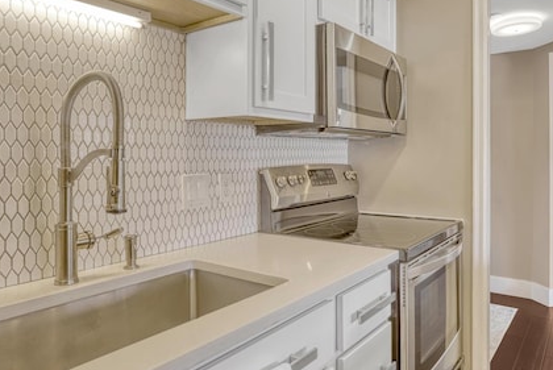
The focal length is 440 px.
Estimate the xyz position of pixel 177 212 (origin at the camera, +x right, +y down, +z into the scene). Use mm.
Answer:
(-354, 98, 1578)

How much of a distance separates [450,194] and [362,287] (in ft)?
3.57

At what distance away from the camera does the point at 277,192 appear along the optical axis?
1937 millimetres

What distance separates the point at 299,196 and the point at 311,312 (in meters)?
0.99

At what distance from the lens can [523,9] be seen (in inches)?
113

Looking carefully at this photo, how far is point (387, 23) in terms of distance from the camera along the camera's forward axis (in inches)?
88.5

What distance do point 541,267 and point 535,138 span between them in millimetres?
1075

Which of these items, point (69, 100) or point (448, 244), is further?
point (448, 244)

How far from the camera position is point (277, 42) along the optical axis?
1.52 m

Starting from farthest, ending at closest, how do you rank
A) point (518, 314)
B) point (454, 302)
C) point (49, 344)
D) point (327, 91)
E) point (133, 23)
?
1. point (518, 314)
2. point (454, 302)
3. point (327, 91)
4. point (133, 23)
5. point (49, 344)

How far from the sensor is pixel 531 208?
3.65 metres

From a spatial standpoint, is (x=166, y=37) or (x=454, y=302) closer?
(x=166, y=37)

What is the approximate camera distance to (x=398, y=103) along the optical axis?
2.20 metres

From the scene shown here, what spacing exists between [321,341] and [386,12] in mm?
1760

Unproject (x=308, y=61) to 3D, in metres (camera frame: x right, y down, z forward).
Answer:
(0.13, -0.48, 1.68)

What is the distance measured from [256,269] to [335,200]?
109 centimetres

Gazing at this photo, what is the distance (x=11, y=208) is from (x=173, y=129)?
57 centimetres

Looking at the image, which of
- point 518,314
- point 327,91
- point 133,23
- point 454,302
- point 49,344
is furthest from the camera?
point 518,314

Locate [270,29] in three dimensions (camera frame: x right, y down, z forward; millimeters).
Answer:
(-19, -532, 1483)

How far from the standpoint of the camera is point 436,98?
7.31 ft

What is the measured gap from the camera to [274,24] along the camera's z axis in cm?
151

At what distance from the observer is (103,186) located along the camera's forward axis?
4.42ft

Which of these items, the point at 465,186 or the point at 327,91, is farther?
the point at 465,186
